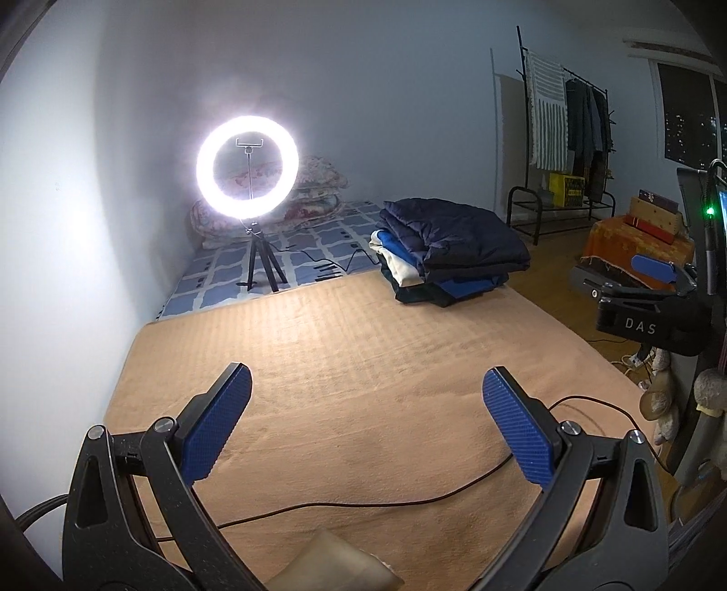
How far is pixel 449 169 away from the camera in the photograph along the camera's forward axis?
200.7cm

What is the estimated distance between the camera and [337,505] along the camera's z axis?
25.5 centimetres

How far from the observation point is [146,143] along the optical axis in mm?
518

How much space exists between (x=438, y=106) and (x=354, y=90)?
682 millimetres

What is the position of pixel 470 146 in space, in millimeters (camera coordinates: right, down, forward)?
(874, -1181, 1987)

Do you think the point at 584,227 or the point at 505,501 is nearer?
the point at 505,501

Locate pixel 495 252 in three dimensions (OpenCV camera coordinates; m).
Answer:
(0.287, -0.081, 0.563)

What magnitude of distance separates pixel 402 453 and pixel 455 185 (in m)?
2.190

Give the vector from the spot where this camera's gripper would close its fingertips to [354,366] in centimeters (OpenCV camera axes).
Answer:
(-1.8, 10.0, 34.1)

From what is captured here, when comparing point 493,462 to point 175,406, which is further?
point 175,406

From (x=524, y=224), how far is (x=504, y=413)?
2.612 m

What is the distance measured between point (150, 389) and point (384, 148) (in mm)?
1853

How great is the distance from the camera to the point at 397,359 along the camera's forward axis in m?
0.476

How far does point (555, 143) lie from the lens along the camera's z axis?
1.707m

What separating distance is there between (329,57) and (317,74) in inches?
6.21

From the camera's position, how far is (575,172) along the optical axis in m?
1.911

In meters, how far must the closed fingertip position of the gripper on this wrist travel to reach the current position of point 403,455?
0.261

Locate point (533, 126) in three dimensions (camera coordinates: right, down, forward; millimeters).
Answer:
(1317, -1265, 1608)

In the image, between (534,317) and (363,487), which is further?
(534,317)

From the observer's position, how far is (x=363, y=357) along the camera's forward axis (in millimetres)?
490

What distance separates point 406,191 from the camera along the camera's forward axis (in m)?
1.953

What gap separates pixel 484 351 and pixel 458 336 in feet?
0.204

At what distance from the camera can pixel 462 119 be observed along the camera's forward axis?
6.084 ft

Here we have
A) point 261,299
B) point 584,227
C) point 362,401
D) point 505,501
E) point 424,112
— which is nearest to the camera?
point 505,501

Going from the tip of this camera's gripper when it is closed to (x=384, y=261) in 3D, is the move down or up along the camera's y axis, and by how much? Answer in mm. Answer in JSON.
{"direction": "up", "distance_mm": 108}

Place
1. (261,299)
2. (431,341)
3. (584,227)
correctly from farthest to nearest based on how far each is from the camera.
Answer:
(584,227), (261,299), (431,341)

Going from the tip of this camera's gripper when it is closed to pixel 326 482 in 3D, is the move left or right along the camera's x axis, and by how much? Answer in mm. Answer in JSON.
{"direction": "left", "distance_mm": 47}
